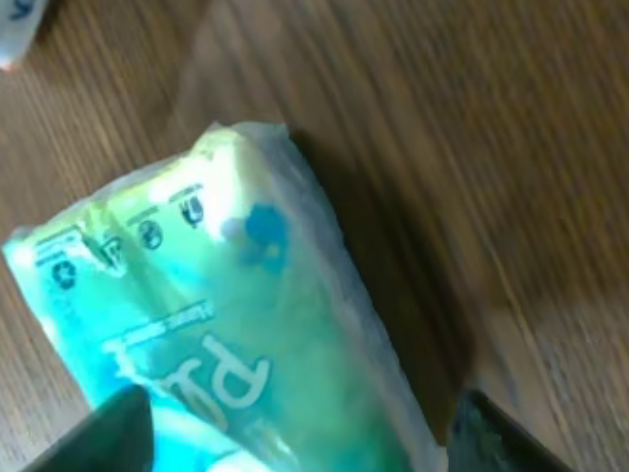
Give me the depth of the surface at (x=82, y=273).
1) 20.9 cm
2) 9.6 cm
Answer:
2
From the camera, how far is the surface at (x=479, y=244)?
1) 6.8 cm
2) 11.2 cm
Answer:
2
Can you tell how far the surface at (x=16, y=204) is from the camera?
1) 13.4 cm
2) 26.9 cm
Answer:
1
In the actual world, the surface at (x=82, y=273) is how far from the surface at (x=479, y=244)?
1) 11.6 cm
2) 6.8 cm
Answer:
2
Where along the depth axis is the surface at (x=607, y=423), counting from the camera?
1) 11.4 cm
2) 24.3 cm
3) 2.5 cm
4) 5.4 cm
Answer:
1
How far do you reckon the surface at (x=607, y=423) is from the surface at (x=16, y=204)?
1) 12.7 cm
2) 5.8 cm
Answer:
1
